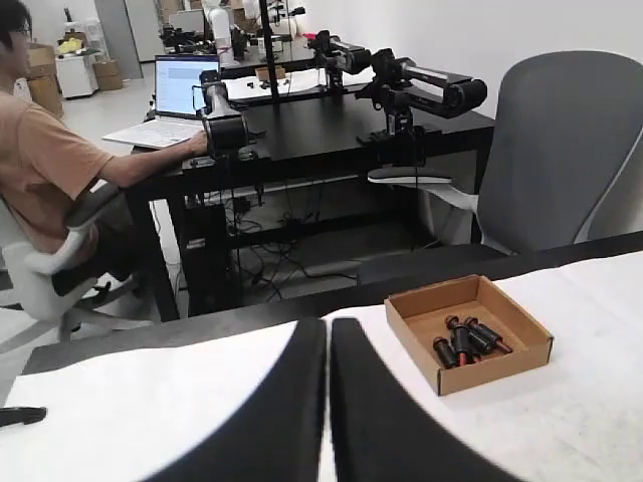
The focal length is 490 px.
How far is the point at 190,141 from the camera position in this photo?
1.501 meters

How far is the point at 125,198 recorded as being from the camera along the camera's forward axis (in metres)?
1.427

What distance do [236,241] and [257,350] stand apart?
175.0cm

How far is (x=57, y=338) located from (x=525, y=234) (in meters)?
1.616

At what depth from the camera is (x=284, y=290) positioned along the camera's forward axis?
2104mm

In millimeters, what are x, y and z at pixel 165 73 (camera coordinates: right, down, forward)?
(-595, -553, 1890)

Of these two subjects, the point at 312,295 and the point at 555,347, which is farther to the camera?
the point at 312,295

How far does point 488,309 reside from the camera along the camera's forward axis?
0.708 m

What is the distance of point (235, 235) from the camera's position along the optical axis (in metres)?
2.425

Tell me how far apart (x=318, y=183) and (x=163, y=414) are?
8.143 feet

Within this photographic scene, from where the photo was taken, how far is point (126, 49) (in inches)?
264.24

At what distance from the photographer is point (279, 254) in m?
2.385

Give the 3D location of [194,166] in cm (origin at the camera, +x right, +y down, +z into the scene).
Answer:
(-36.7, -15.3, 142.4)

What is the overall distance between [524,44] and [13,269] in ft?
5.172

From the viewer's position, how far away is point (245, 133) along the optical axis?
116.3cm

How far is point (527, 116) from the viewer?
1251 mm

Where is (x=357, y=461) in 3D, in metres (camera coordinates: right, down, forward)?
(0.004, 0.031, 0.063)

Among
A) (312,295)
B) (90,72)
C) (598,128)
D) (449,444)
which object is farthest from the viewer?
(90,72)

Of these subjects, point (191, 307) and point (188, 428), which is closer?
point (188, 428)

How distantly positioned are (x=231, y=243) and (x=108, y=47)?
546.7cm

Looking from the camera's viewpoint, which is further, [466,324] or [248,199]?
[248,199]

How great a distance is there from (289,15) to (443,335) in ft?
9.186

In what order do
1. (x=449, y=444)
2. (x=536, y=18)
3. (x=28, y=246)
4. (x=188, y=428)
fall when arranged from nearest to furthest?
(x=449, y=444)
(x=188, y=428)
(x=536, y=18)
(x=28, y=246)
